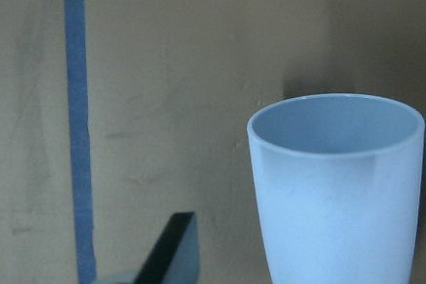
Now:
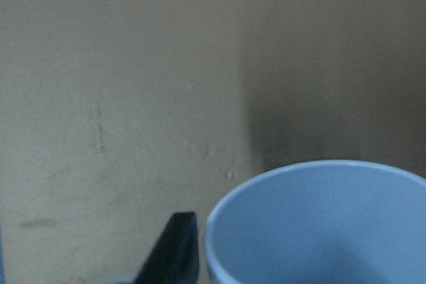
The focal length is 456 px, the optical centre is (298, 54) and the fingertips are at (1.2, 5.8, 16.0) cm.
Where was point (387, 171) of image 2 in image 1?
[373, 99]
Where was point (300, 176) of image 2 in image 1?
[311, 102]
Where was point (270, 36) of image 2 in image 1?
[291, 2]
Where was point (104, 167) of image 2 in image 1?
[167, 95]
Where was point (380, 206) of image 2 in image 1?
[368, 125]
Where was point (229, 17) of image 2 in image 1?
out of view
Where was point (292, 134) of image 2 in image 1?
[305, 76]
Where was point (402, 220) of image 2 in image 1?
[383, 136]
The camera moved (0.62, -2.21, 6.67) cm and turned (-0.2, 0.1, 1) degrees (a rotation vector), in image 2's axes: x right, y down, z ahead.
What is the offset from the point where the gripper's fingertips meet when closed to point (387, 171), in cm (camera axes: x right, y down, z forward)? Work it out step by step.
Same point in image 1: (373, 99)
Lens distortion: small
Without the rotation = (373, 99) rotated by (0.2, -0.1, -1) degrees = (373, 96)
Shift in y = 96 - 171 = -75 px
Pixels from centre = 96 - 54 = 42 px
Depth = (focal length * move down - pixels from centre * move ahead) / shift = (456 * (-2.21) - 42 * 6.67) / (-75) = (-1007.76 - 280.14) / (-75) = -1287.9 / (-75) = 17.2 cm
Right of the camera = (x - centre x) * depth / focal length = (387 - 298) * 17.2 / 456 = 3.4 cm
Down from the camera = (y - centre y) * depth / focal length = (171 - 54) * 17.2 / 456 = 4.4 cm
Offset = (right, down, depth) - fingertips = (3.4, 4.4, 17.2) - (1.2, 5.8, 16.0) = (2.2, -1.4, 1.2) cm
Between the fingers? maybe
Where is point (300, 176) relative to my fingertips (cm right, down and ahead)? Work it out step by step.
Same point in image 1: (311, 102)
Lens distortion: small
Without the rotation = (311, 102) rotated by (0.2, -0.1, -1) degrees = (311, 100)
Shift in y = 100 - 176 = -76 px
Pixels from centre = 100 - 54 = 46 px
Depth = (focal length * move down - pixels from centre * move ahead) / shift = (456 * (-2.21) - 46 * 6.67) / (-76) = (-1007.76 - 306.82) / (-76) = -1314.58 / (-76) = 17.3 cm
Right of the camera = (x - centre x) * depth / focal length = (300 - 298) * 17.3 / 456 = 0.1 cm
Down from the camera = (y - centre y) * depth / focal length = (176 - 54) * 17.3 / 456 = 4.6 cm
Offset = (right, down, depth) - fingertips = (0.1, 4.6, 17.3) - (1.2, 5.8, 16.0) = (-1.1, -1.2, 1.3) cm
Between the fingers? maybe
